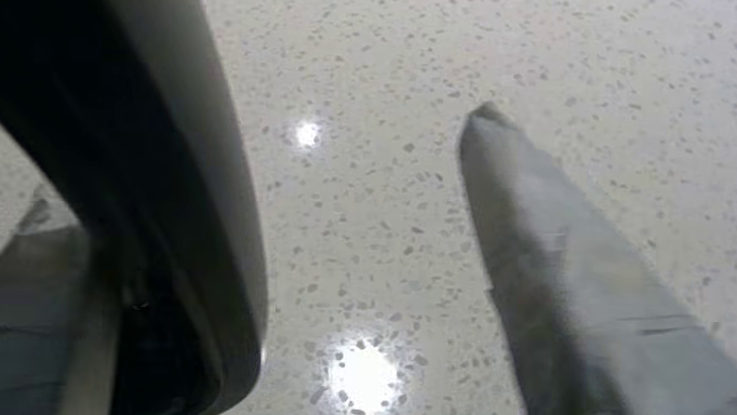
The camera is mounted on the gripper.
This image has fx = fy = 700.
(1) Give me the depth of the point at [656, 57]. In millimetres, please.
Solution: Approx. 313mm
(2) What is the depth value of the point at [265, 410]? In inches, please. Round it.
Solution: Approx. 9in
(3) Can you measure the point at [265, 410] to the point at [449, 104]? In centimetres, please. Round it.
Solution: Approx. 15cm
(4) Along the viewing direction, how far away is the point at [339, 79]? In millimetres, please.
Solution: Approx. 301mm
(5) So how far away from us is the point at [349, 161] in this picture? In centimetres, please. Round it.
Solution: Approx. 28cm
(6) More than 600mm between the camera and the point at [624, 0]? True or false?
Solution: False
